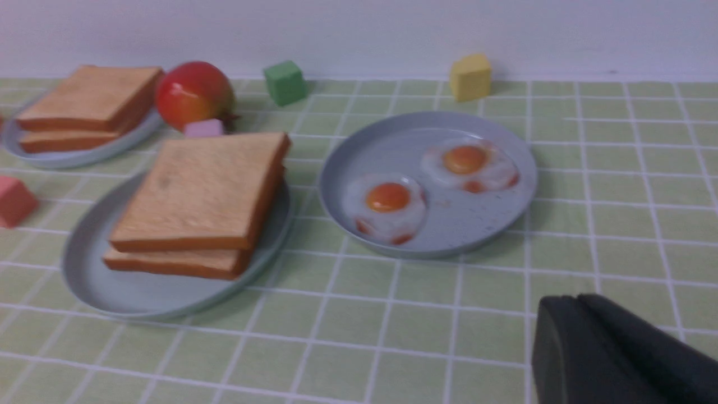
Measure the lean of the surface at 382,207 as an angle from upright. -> 79°
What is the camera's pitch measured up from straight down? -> 48°
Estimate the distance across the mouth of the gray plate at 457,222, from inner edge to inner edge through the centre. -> 18 cm
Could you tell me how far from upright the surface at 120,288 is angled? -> 89°
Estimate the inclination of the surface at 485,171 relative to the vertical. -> 88°
